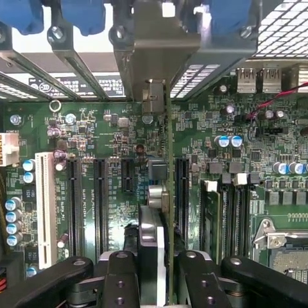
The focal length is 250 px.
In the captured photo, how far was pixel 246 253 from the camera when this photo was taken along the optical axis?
200 millimetres

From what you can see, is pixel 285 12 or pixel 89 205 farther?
pixel 89 205

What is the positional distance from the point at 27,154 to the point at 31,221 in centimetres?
5.3

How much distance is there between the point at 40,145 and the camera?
188 millimetres

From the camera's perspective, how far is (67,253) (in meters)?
0.191

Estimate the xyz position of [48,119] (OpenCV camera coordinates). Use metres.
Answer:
(-0.081, -0.026, 0.188)

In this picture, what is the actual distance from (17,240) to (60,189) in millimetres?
50

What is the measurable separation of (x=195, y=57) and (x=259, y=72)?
114 millimetres

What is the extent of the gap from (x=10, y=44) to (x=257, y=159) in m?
0.177

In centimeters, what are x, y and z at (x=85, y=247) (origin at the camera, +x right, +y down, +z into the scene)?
(-5.4, 7.3, 19.3)

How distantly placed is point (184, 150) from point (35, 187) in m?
0.116

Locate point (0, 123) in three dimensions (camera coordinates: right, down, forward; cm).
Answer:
(-12.0, -2.4, 19.0)

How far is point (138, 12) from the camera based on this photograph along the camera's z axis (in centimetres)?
7.9

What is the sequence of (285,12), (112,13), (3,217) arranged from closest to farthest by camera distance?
(112,13) < (285,12) < (3,217)

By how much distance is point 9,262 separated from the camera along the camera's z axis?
0.176 meters

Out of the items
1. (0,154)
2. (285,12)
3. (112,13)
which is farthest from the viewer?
(0,154)

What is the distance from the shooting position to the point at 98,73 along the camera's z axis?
0.386 feet

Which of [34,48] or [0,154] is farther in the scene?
[0,154]

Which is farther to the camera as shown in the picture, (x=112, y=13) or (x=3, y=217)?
(x=3, y=217)

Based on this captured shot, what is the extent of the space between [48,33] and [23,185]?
0.466 feet

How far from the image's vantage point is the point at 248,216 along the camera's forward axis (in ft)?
0.648

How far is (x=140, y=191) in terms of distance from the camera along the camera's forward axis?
0.639ft

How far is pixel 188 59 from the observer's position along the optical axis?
0.300ft
